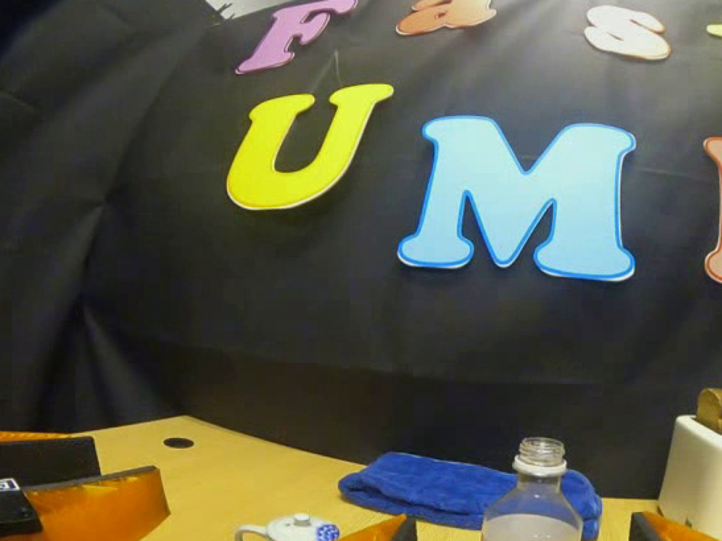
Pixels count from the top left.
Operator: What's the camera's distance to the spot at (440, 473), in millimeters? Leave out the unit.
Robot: 505
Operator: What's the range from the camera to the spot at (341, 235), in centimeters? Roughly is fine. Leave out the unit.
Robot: 70
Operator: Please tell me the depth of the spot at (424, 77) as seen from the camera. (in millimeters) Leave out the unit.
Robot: 748
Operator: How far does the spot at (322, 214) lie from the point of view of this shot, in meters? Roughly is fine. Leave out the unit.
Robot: 0.73
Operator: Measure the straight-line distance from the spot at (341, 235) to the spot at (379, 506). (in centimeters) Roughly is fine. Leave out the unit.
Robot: 46
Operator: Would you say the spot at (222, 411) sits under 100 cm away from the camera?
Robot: yes
